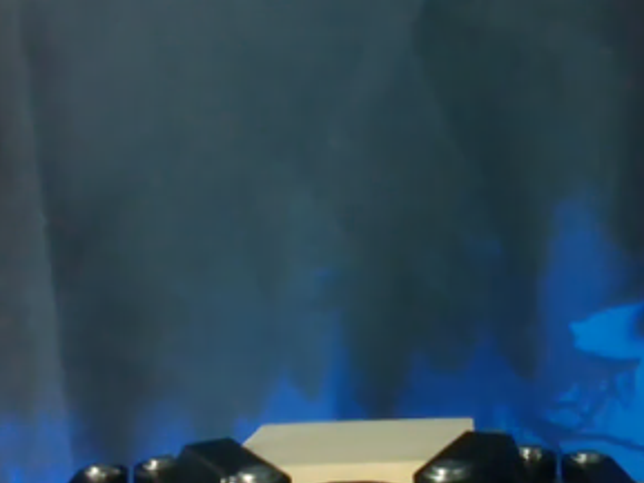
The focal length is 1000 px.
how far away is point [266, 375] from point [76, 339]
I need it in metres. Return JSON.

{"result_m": 0.060}

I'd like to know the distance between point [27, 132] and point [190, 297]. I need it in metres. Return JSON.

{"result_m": 0.074}

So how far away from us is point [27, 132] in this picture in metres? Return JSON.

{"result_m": 0.325}

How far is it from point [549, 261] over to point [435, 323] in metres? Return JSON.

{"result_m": 0.041}

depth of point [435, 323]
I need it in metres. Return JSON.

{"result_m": 0.315}

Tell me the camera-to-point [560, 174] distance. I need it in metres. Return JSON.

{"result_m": 0.313}

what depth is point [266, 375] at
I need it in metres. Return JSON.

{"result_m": 0.318}

